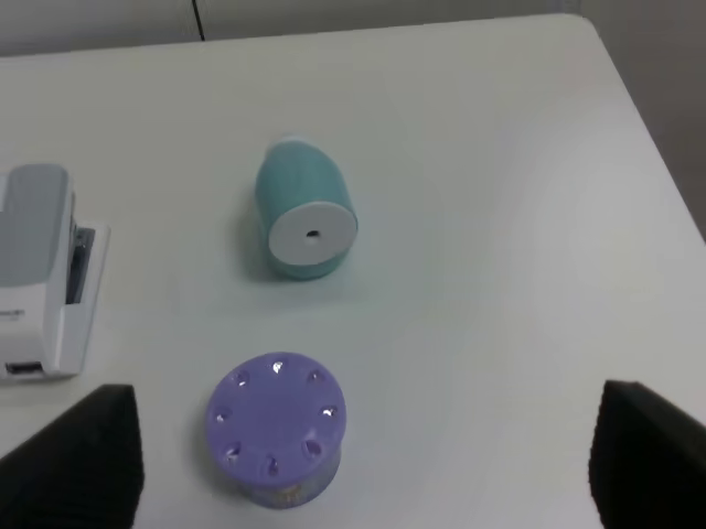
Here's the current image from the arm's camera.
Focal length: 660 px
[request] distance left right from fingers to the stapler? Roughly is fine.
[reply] left: 19 centimetres
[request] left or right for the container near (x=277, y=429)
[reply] left
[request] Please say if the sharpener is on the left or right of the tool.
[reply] left
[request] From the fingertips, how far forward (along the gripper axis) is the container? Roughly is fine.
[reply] 19 centimetres
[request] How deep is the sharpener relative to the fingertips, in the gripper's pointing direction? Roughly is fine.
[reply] 30 centimetres
